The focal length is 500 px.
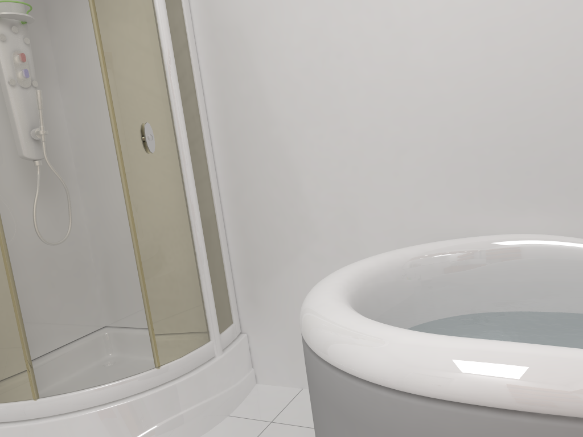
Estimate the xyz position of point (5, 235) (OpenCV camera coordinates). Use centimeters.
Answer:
(-125, 8, 221)

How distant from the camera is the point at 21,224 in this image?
2278mm

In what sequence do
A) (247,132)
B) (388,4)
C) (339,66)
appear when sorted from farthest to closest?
(247,132)
(339,66)
(388,4)

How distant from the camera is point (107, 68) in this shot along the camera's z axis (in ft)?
5.55

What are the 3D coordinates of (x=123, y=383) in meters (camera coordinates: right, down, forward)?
(-0.58, 0.57, 1.75)

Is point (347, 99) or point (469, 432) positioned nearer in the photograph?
point (469, 432)

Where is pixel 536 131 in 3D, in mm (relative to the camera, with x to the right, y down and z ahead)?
(768, -273, 1585)

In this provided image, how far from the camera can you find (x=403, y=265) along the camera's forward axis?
4.98 feet

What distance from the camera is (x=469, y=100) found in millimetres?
1657

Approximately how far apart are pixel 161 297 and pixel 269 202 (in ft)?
1.89

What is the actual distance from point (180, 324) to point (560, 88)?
1504 millimetres

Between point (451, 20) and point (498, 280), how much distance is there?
849 millimetres

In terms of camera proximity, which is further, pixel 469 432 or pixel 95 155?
pixel 95 155

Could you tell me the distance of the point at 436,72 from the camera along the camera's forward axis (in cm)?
169

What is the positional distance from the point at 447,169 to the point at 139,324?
1675mm

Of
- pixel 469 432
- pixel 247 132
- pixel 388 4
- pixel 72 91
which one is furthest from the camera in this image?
pixel 72 91

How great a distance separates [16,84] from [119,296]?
1095mm

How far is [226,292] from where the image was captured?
2168mm

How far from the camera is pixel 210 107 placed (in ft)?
6.98

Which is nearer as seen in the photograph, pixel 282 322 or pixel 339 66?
pixel 339 66

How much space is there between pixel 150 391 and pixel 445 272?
1.09 meters

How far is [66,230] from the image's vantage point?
248 centimetres

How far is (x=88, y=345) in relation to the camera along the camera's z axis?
2.48 metres
